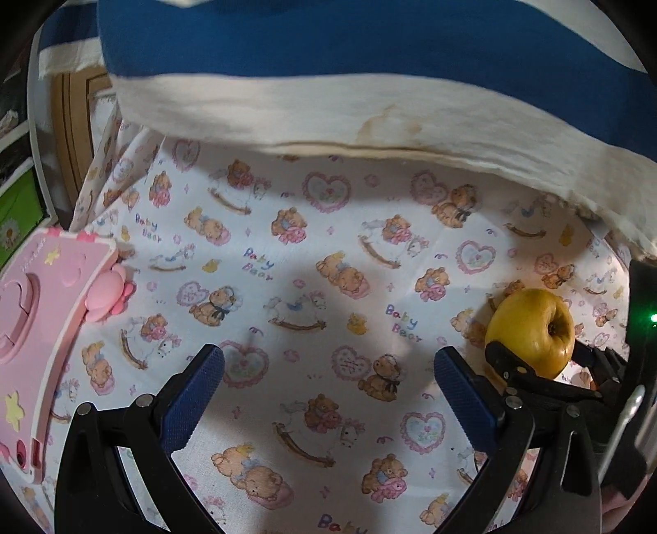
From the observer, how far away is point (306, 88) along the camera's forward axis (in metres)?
0.09

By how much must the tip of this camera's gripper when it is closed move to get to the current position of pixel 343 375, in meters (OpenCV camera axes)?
(0.012, 0.033, 0.029)

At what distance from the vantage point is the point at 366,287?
0.21 meters

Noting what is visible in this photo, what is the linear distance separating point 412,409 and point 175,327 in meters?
0.18

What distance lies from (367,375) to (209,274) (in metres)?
0.15

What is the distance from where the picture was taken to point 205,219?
0.20 metres

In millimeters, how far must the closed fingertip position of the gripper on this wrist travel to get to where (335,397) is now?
47

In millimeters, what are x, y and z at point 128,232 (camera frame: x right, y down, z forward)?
(-218, -46, 211)

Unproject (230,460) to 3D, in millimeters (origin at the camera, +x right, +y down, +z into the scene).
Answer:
(-54, 104, 104)

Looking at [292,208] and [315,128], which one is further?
[292,208]

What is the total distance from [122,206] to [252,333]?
22.3 cm

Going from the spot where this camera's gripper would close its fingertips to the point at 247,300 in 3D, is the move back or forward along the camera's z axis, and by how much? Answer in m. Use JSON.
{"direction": "forward", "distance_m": 0.052}

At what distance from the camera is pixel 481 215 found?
16.3cm

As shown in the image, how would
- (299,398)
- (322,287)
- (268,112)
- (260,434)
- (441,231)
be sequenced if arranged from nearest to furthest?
(268,112)
(260,434)
(299,398)
(441,231)
(322,287)

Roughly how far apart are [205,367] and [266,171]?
0.484 feet

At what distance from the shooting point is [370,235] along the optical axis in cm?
19.8

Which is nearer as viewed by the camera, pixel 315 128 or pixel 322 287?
pixel 315 128

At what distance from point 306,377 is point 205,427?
0.239 ft

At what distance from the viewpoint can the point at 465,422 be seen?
0.07 metres

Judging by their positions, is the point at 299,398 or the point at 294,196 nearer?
the point at 299,398

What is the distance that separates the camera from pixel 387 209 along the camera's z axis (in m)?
0.18

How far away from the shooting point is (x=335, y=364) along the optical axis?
164 mm

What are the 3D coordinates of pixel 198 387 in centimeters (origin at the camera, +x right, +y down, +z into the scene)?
(-4.9, 4.3, 8.1)

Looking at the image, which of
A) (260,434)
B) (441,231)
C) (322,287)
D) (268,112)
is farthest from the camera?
(322,287)

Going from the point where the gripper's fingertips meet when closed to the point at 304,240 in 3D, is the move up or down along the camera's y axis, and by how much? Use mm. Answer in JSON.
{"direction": "up", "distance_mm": 63}

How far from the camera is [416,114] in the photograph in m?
0.09

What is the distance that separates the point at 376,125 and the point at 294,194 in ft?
0.34
